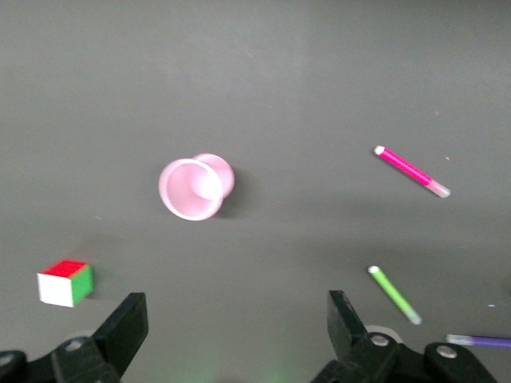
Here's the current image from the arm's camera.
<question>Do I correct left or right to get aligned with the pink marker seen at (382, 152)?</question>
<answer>I'm going with right.</answer>
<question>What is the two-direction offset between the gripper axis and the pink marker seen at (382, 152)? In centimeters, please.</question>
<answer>The gripper should go 20.2 cm right and 10.1 cm up.</answer>
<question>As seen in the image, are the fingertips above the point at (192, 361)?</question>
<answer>Yes.</answer>
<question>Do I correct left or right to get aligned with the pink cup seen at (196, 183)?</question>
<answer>I'm going with left.</answer>
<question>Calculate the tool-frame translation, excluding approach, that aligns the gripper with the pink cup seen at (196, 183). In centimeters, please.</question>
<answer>In gripper coordinates, pointing the fingers straight at the pink cup seen at (196, 183) calls for a shift of 9.8 cm left and 4.8 cm up.</answer>
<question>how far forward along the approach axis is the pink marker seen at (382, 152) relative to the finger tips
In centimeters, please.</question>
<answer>The pink marker seen at (382, 152): 32.4 cm.</answer>
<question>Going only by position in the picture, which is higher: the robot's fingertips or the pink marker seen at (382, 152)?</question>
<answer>In the picture, the pink marker seen at (382, 152) appears higher than the robot's fingertips.</answer>
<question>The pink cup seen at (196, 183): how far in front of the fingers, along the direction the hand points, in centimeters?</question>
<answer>About 37.7 cm along the axis.</answer>
